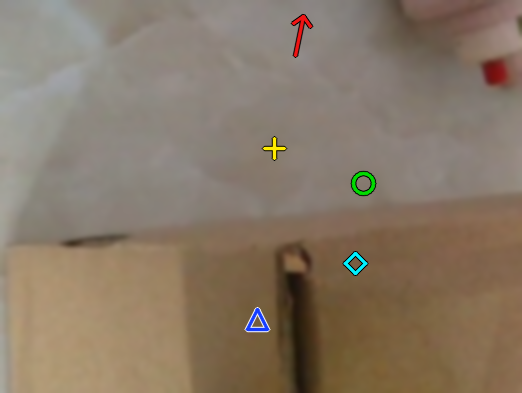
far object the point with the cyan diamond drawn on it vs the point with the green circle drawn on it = point with the green circle drawn on it
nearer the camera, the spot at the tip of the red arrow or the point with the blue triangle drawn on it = point with the blue triangle drawn on it
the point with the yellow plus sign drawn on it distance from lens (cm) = 25.8
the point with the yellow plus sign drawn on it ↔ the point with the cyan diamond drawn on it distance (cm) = 17.7
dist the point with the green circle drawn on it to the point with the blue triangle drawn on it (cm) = 19.8
